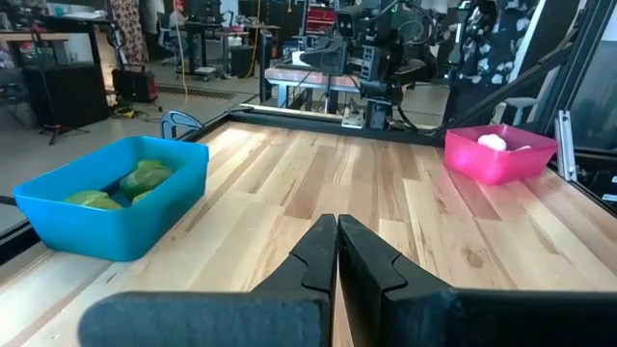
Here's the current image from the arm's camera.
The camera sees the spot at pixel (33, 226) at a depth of 0.31 m.
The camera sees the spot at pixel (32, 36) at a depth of 2.84 m.
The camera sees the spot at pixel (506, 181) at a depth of 0.54 m.
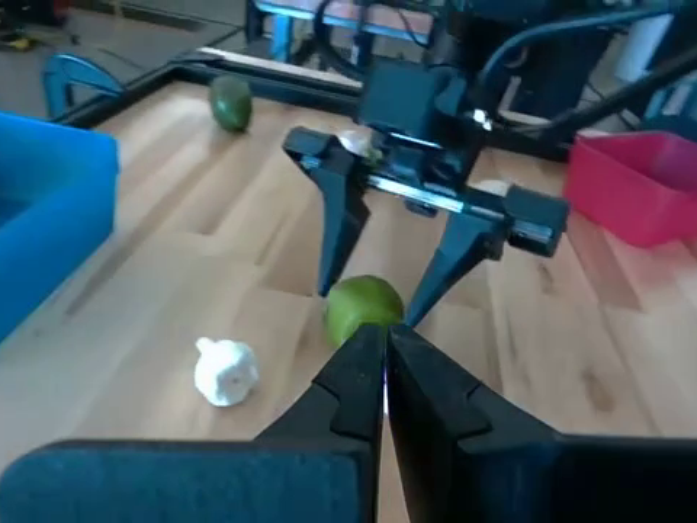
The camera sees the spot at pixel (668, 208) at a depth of 0.43 m.
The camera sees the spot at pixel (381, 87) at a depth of 0.24 m.
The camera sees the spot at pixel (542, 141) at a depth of 0.62 m.
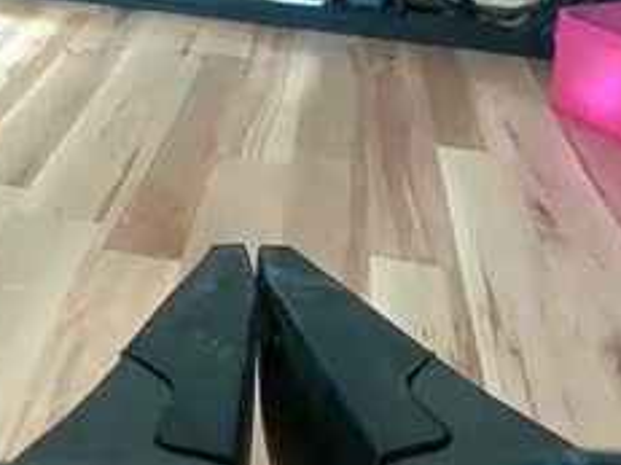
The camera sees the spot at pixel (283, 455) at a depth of 0.09 m.
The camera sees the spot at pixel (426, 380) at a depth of 0.07 m.
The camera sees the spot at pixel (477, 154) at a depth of 0.56 m.
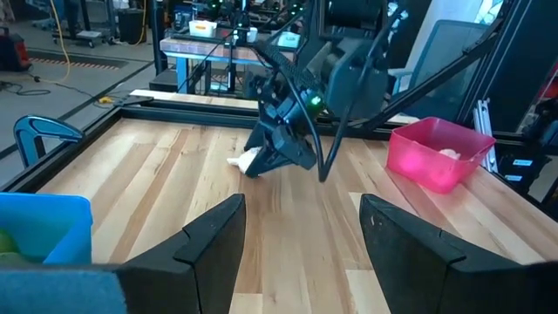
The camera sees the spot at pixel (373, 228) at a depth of 0.09 m.
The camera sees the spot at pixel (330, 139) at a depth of 0.59 m.
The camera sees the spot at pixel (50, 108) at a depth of 2.58 m.
